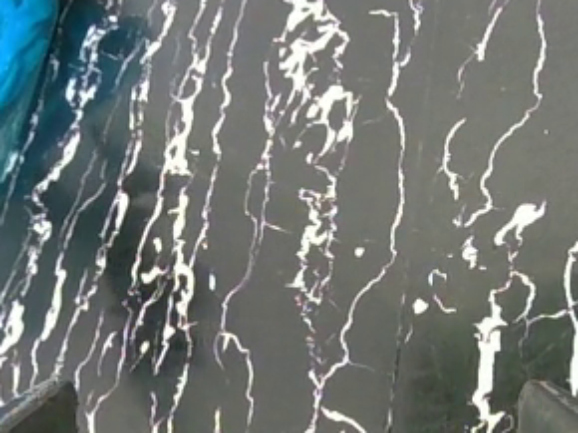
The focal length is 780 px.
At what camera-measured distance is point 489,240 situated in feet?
1.03

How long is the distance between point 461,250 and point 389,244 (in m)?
0.04

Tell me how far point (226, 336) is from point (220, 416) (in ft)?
0.14

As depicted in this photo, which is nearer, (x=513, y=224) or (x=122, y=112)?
(x=513, y=224)

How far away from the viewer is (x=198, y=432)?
38.2 cm

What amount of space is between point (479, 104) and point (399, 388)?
0.13 metres

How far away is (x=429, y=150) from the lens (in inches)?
14.08

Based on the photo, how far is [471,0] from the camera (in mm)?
383

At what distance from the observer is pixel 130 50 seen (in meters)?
0.63

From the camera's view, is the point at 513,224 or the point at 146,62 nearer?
the point at 513,224

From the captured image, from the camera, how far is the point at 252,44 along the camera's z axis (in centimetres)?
50.5

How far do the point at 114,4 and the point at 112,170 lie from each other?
19.8 centimetres

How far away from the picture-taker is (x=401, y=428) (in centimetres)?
30.1

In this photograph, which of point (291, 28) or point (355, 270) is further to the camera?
point (291, 28)

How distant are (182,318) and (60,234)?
0.613ft

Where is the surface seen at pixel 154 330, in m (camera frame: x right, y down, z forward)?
(-0.077, 0.065, 0.446)

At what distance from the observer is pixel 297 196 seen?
0.41 m

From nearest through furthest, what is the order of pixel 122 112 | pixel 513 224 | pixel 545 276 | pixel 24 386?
pixel 545 276 < pixel 513 224 < pixel 24 386 < pixel 122 112

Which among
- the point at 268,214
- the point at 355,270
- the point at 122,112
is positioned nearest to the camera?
the point at 355,270

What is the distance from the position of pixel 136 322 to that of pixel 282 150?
134 mm

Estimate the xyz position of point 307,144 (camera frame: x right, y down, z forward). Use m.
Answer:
(0.010, -0.037, 0.422)

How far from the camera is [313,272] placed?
37.5 centimetres

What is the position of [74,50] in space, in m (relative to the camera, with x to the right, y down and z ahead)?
(-0.190, -0.145, 0.714)
